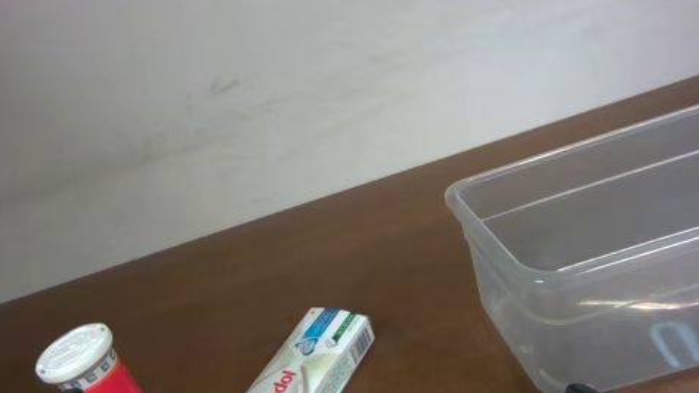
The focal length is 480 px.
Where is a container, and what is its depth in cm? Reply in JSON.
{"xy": [631, 229], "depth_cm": 35.6}
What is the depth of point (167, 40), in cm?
52.0
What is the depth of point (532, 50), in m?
0.58
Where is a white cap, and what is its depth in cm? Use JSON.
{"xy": [73, 353], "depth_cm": 20.2}
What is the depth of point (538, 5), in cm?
55.7
